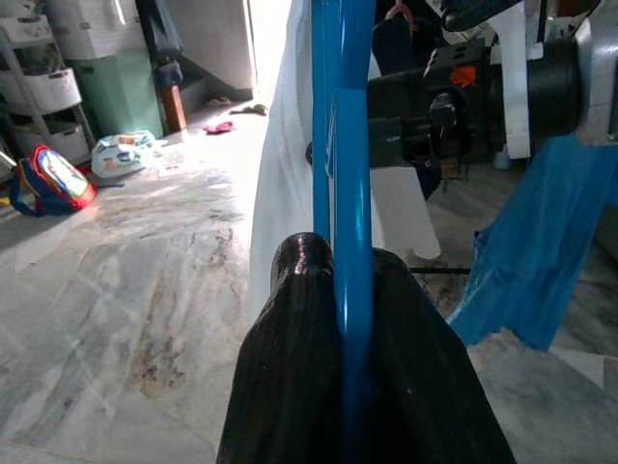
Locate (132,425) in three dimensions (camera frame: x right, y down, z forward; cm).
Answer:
(-40.3, 43.3, 87.7)

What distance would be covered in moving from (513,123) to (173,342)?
3.464 feet

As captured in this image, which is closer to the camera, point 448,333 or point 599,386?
point 448,333

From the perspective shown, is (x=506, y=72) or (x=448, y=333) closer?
(x=448, y=333)

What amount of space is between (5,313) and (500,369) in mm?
1425

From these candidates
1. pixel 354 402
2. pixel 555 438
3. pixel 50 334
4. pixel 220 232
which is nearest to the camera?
pixel 354 402

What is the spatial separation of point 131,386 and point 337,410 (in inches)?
41.88

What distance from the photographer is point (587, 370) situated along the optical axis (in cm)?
96.8

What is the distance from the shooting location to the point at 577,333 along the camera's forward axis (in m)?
1.061

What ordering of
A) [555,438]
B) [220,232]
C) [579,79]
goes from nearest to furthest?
[579,79] → [555,438] → [220,232]

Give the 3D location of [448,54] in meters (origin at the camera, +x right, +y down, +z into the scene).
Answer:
(0.069, -0.091, 0.199)

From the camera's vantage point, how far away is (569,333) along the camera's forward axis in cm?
106.0

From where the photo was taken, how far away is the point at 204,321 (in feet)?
3.702

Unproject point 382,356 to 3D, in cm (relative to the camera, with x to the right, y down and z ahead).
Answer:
(1.1, 1.9, 6.0)

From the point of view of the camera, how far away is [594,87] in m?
0.176

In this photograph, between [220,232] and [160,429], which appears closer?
[160,429]

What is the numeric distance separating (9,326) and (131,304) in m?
0.345

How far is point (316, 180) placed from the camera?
0.502 ft

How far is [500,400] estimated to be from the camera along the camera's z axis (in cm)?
90.8

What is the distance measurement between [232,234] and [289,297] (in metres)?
1.484

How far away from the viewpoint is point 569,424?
0.861 meters

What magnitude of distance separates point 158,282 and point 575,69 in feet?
4.236

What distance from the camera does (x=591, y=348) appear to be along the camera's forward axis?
101.9cm
